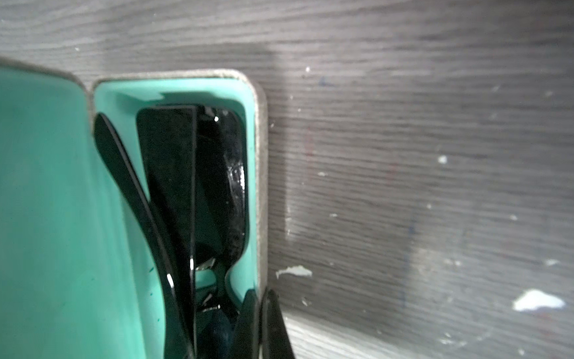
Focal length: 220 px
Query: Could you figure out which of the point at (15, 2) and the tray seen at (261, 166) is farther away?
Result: the point at (15, 2)
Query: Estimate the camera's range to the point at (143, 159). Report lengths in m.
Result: 0.084 metres
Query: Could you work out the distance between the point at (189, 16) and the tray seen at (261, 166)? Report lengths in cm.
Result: 5.8 centimetres
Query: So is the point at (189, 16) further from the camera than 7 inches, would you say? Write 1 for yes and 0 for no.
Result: 0
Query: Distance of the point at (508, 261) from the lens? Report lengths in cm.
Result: 7.2 centimetres
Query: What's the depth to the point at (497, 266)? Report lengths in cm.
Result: 7.3 centimetres
